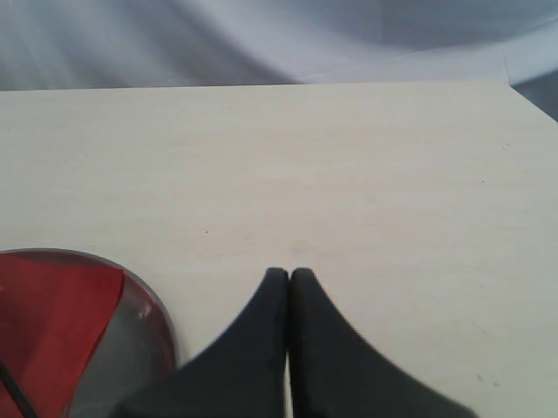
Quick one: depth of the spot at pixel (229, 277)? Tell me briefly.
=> Approximately 338 mm.
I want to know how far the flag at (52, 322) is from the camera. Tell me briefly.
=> Approximately 287 mm.
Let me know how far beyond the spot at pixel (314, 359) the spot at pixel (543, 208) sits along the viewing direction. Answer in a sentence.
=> The spot at pixel (543, 208) is farther by 334 mm.
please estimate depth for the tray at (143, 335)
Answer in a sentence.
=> Its depth is about 290 mm.
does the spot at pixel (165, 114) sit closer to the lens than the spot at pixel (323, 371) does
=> no
